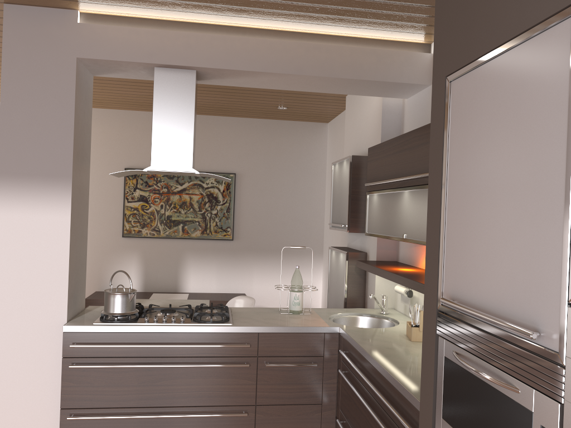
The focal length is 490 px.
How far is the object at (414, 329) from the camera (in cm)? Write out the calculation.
Edges: (414, 307), (412, 341)
Real size ≈ 19.4 cm
Size in the image = √((414 − 412)² + (341 − 307)²) = 34 px
Distance = focal length × real size / size in the image = 490 × 19.4 / 34 = 279.6 cm
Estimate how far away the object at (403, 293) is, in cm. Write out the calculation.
Edges: (398, 284), (409, 298)
Real size ≈ 12.0 cm
Size in the image = √((409 − 398)² + (298 − 284)²) = 18 px
Distance = focal length × real size / size in the image = 490 × 12.0 / 18 = 326.7 cm
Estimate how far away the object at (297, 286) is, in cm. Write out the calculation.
Edges: (297, 265), (296, 313)
Real size ≈ 32.6 cm
Size in the image = √((297 − 296)² + (313 − 265)²) = 48 px
Distance = focal length × real size / size in the image = 490 × 32.6 / 48 = 332.8 cm
